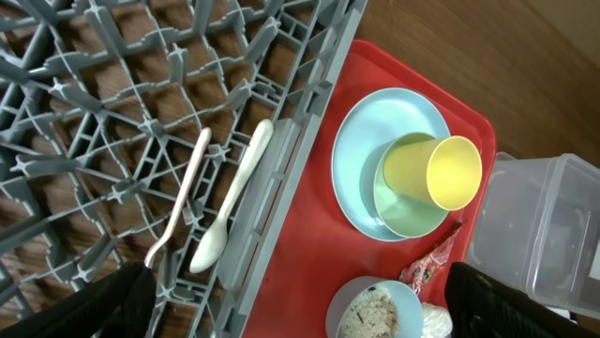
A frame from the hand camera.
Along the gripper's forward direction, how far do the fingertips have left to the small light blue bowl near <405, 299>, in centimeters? 19 centimeters
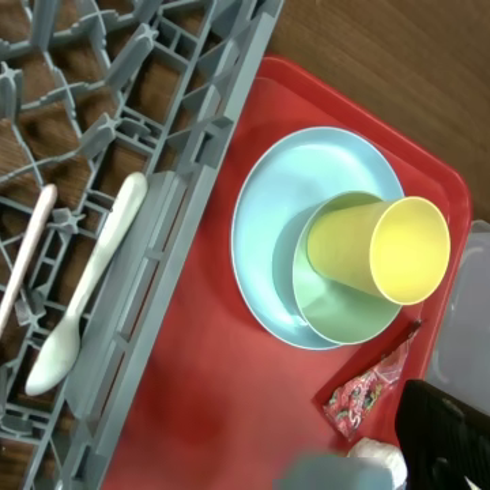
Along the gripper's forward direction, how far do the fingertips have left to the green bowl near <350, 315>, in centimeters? 24 centimeters
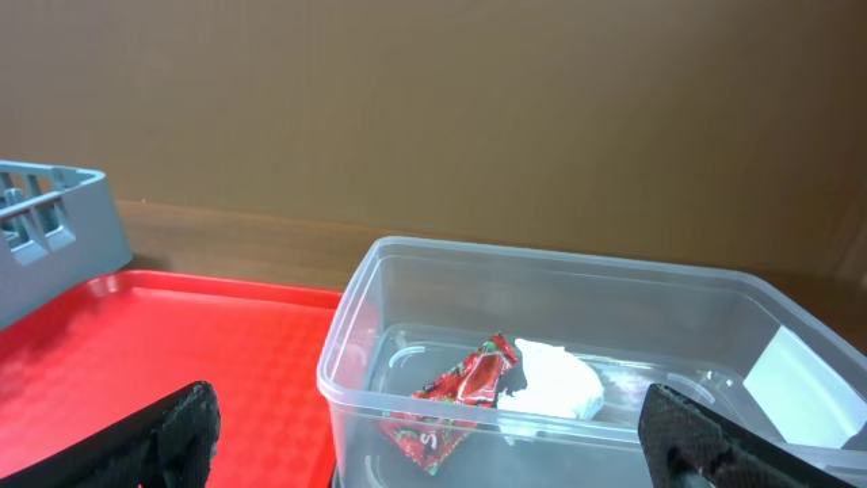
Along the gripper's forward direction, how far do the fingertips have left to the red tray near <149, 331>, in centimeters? 24 centimeters
